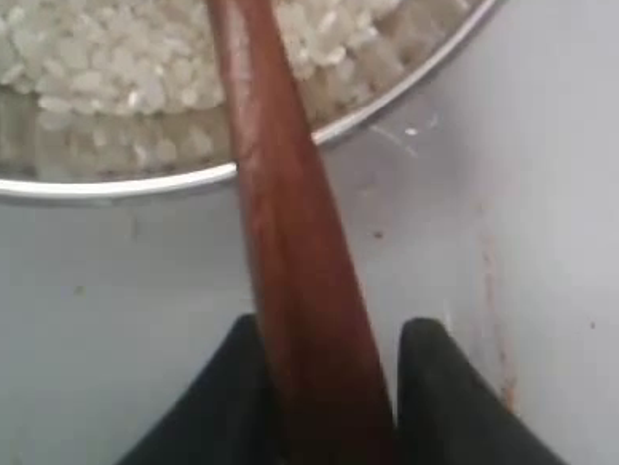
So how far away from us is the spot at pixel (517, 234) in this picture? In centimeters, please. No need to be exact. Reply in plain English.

That's 19 centimeters.

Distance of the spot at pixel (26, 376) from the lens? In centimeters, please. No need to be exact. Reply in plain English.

I'd say 18 centimeters.

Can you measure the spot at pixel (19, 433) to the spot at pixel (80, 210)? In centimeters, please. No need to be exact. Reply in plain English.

Around 5 centimeters.

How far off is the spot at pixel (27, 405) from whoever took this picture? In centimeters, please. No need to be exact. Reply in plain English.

Maybe 18 centimeters.

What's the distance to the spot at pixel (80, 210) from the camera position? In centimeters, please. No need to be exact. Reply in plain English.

The camera is 17 centimeters from the spot at pixel (80, 210).

